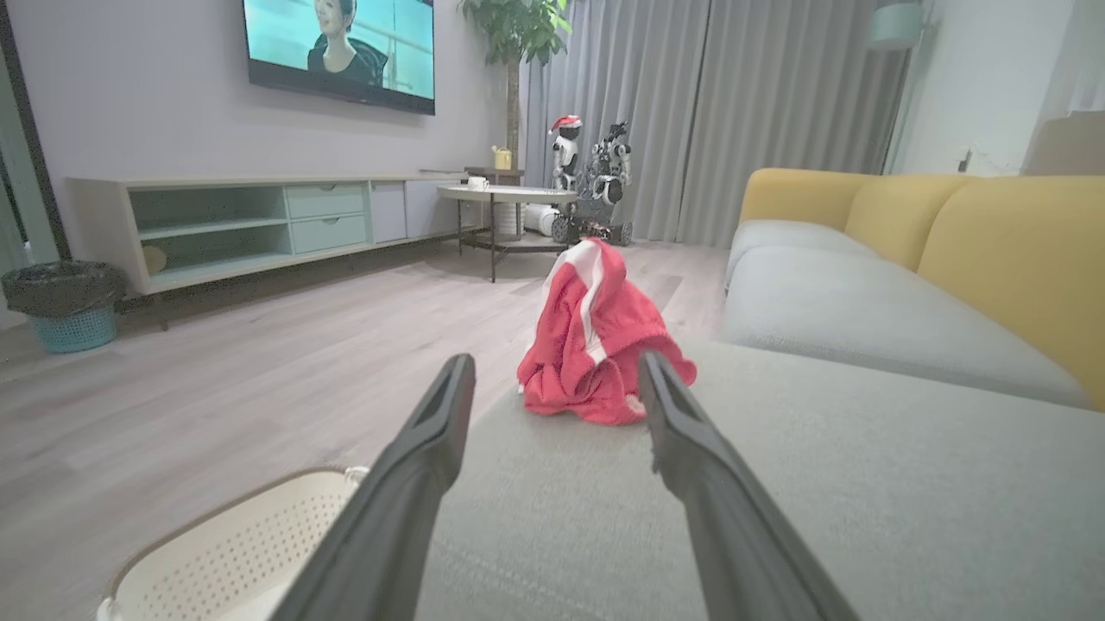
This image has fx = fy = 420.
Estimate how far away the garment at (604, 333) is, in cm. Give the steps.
Actual span ~ 15.9 cm
Opposite edges: (522, 389), (651, 302)
Apparent span = sqrt((651 - 522)**2 + (389 - 302)**2) = 156 px
Distance from the camera = focal length * actual span / apparent span = 420 * 15.9 / 156 = 42.8 cm
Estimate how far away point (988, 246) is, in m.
1.07
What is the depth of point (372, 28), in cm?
221.8
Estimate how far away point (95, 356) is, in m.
1.21
